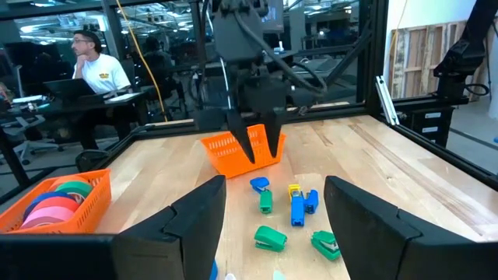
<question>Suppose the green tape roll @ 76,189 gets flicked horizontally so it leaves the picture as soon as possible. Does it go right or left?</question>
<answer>Left</answer>
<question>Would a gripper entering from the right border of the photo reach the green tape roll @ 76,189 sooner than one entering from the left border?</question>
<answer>No</answer>
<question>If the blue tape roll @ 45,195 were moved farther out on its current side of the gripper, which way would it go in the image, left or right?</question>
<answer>Left</answer>
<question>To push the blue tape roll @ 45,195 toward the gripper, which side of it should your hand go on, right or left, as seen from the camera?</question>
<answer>Left</answer>
